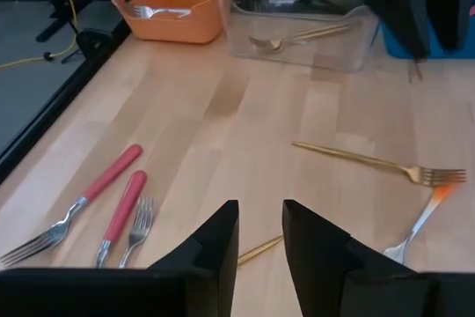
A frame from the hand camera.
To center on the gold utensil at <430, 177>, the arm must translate right.
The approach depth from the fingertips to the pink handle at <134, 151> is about 272 mm.
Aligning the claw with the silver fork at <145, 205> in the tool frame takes 115 mm left and 111 mm down.
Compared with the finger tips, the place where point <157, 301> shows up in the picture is lower.
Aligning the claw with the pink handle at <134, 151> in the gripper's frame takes 146 mm left and 64 mm down.
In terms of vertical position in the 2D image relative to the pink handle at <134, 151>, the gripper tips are further down.
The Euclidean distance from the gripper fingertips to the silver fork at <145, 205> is 260 mm.
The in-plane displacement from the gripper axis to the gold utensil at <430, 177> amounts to 210 mm right and 69 mm down.
